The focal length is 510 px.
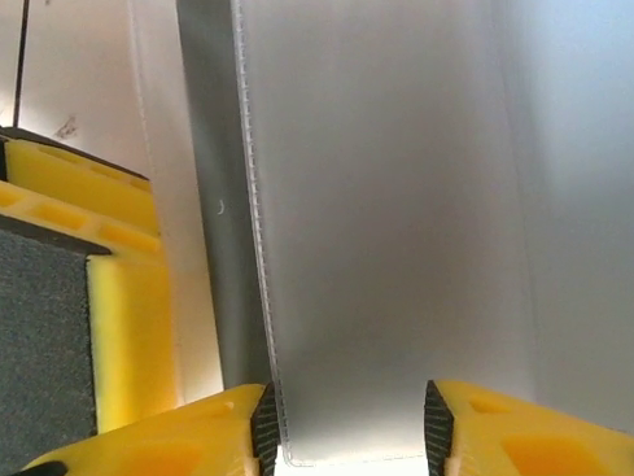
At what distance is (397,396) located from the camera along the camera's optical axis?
0.331 feet

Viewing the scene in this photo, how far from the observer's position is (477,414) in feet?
0.249

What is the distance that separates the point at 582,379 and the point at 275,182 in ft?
0.237

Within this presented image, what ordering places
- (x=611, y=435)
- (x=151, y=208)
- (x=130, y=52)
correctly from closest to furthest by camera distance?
1. (x=611, y=435)
2. (x=151, y=208)
3. (x=130, y=52)

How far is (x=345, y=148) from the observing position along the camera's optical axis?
9.7cm

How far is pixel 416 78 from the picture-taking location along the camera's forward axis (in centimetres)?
9.9

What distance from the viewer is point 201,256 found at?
100 mm

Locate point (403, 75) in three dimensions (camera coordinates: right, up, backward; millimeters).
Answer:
(17, 32, -98)

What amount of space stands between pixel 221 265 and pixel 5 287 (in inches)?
1.43

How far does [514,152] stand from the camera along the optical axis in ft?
0.340

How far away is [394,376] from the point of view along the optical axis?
3.96 inches

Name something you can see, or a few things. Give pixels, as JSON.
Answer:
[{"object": "clear sleeve", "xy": [366, 164]}]

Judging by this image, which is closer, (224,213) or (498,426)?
(498,426)

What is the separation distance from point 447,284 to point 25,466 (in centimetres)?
7.8

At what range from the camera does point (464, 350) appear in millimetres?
103

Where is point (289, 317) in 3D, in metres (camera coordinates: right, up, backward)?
(-0.005, -0.015, -0.097)

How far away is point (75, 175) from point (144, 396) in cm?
6.6

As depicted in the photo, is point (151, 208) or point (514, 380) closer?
point (514, 380)
